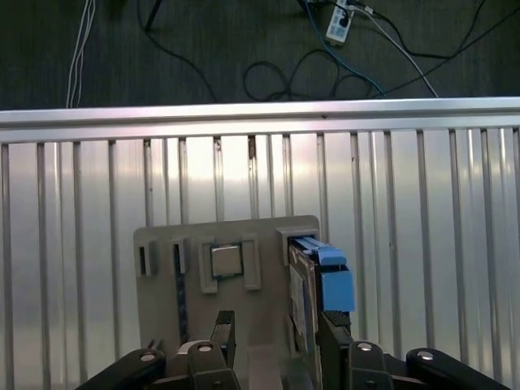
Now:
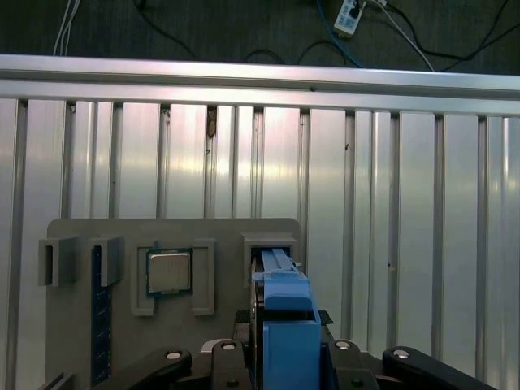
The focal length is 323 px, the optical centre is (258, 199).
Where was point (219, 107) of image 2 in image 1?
[257, 136]
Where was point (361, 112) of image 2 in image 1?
[361, 133]
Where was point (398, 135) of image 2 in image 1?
[390, 148]
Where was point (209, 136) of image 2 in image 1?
[250, 158]
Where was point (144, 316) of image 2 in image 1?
[210, 293]
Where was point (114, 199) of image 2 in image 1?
[183, 209]
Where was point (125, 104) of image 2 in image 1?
[187, 138]
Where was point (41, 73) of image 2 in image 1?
[123, 120]
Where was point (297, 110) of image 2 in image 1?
[315, 134]
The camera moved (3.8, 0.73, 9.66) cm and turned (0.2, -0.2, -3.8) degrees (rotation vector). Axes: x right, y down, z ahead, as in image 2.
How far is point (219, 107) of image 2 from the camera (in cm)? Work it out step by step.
Same point in image 1: (257, 136)
Lens distortion: small
Without the rotation = (257, 136) rotated by (-0.2, 0.2, 3.8) degrees = (262, 137)
Disparity in x = 262 − 219 = 43 px
Pixels from centre = 262 − 258 = 4 px
Depth = (focal length × move right − pixels from centre × move ahead) / disparity = (323 × 3.8 − 4 × 9.66) / 43 = (1227.4 − 38.64) / 43 = 1188.76 / 43 = 27.6 cm
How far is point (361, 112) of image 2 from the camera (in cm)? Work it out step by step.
Same point in image 1: (361, 133)
Lens distortion: small
Without the rotation = (361, 133) rotated by (-0.2, 0.2, 3.8) degrees = (366, 141)
Disparity in y = 141 − 112 = 29 px
Pixels from centre = 141 − 199 = -58 px
Depth = (focal length × move down − pixels from centre × move ahead) / disparity = (323 × 0.73 − (-58) × 9.66) / 29 = (235.79 − (-560.28)) / 29 = 796.07 / 29 = 27.5 cm
